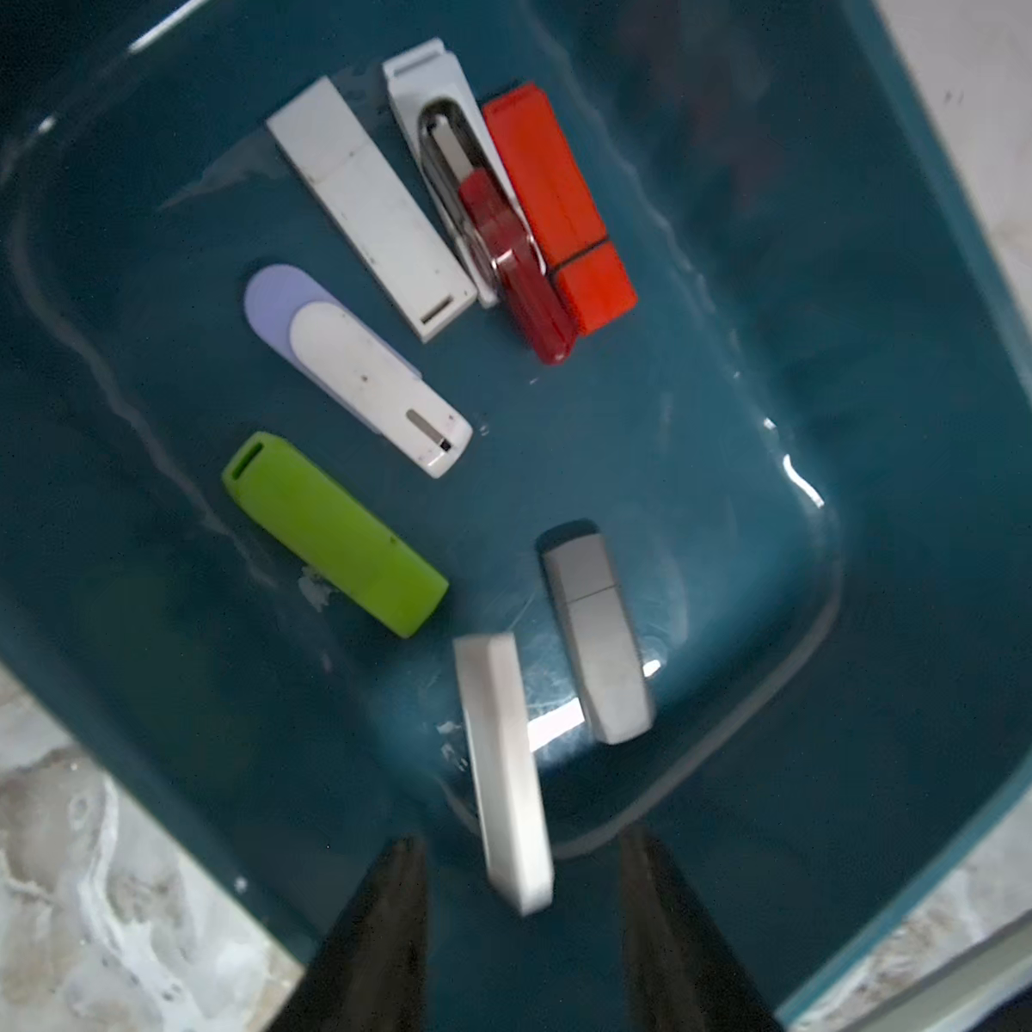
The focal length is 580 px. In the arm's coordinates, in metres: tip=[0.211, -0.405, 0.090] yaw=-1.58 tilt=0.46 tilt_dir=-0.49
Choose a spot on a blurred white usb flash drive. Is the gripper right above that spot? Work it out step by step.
Blurred white usb flash drive: at (505, 769)
Where the gripper would land: (498, 774)
Offset right in the image ≈ 0.001 m
Offset up in the image ≈ 0.001 m
Image right, in the arm's axes = (cos(yaw), sin(yaw)) = (cos(-1.58), sin(-1.58)) = (-0.009, -1.000)
Image up, in the arm's axes = (-sin(yaw), cos(yaw)) = (1.000, -0.009)
Move = offset right * image right + offset up * image up = 0.001 * (-0.009, -1.000) + 0.001 * (1.000, -0.009) = (0.001, -0.001) m
Target = tip + move = (0.211, -0.405) + (0.001, -0.001) = (0.212, -0.406) m
Distance to move = sqrt(0.001^2 + (-0.001)^2) = 0.001 m
Lined up (within 0.02 m)? 0.001 < 0.02, so yes
